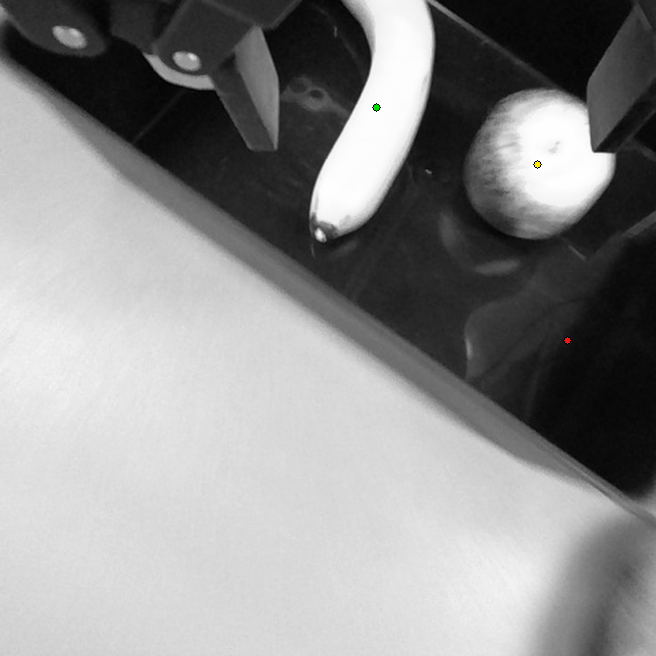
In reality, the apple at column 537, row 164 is seven centimetres wide.
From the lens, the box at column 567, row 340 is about thirty-one centimetres away.
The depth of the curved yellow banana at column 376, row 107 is twenty-eight centimetres.
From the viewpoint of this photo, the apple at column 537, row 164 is twenty-six centimetres away.
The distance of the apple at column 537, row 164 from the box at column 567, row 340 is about eleven centimetres.
